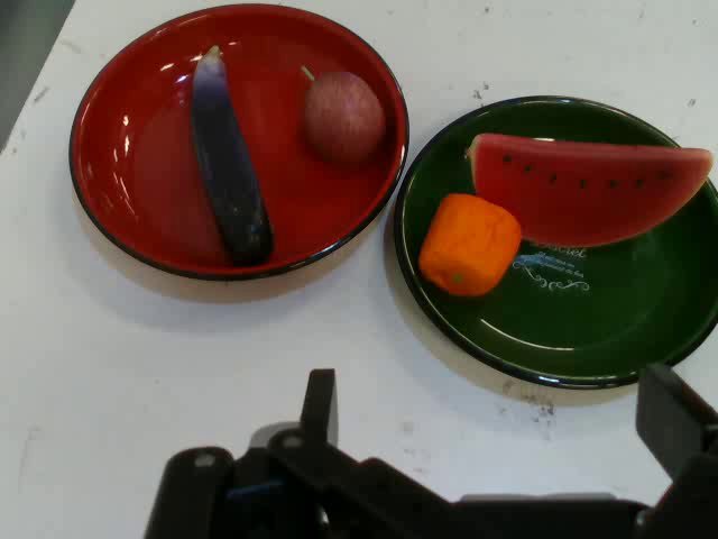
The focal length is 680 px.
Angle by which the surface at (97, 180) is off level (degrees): 58
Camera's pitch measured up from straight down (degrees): 27
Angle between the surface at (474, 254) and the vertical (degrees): 75
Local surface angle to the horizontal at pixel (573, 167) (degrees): 61
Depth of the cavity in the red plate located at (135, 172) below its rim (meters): 0.04
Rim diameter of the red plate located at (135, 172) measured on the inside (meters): 0.23
